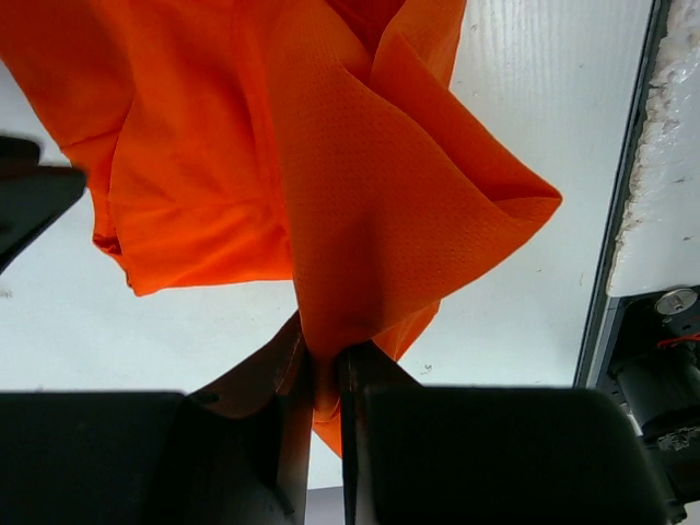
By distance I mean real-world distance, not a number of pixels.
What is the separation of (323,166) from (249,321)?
0.265 m

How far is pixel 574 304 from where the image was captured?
0.344 metres

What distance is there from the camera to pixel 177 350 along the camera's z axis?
38.2 centimetres

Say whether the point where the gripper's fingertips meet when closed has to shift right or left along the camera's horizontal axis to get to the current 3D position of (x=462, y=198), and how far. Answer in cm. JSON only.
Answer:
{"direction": "right", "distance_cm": 3.4}

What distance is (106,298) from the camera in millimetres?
333

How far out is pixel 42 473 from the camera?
0.030 meters

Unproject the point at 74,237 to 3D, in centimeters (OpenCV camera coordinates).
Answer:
(-18.5, -2.1, 29.0)

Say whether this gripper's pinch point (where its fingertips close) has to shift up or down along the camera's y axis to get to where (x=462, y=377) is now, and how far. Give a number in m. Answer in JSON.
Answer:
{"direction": "down", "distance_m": 0.090}

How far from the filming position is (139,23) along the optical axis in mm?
192

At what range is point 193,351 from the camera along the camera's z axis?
384mm

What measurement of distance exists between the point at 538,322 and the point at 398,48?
0.927 ft

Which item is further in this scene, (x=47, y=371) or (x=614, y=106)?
(x=47, y=371)

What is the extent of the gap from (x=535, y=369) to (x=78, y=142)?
0.409 meters

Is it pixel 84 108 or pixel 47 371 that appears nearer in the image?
pixel 84 108

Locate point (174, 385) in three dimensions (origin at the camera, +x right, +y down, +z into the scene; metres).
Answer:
(-0.170, 0.116, 0.424)

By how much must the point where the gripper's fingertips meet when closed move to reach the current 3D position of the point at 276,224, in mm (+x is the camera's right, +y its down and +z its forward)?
(-36, -43, 105)

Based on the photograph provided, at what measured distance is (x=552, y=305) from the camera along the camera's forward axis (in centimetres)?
34.5

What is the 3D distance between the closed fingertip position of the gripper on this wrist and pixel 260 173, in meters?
0.114

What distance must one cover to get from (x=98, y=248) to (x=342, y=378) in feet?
0.767

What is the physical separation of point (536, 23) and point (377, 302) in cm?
17.4

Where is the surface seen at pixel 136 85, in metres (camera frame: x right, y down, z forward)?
(-0.102, -0.089, 0.206)

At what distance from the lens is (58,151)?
9.41 inches

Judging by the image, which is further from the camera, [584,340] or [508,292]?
[584,340]

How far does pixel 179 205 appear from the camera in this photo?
0.798ft

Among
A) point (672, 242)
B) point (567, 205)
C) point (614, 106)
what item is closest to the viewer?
point (614, 106)

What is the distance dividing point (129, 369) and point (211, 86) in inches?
11.84

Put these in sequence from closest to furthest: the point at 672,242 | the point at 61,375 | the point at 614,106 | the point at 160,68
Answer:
the point at 160,68, the point at 614,106, the point at 672,242, the point at 61,375
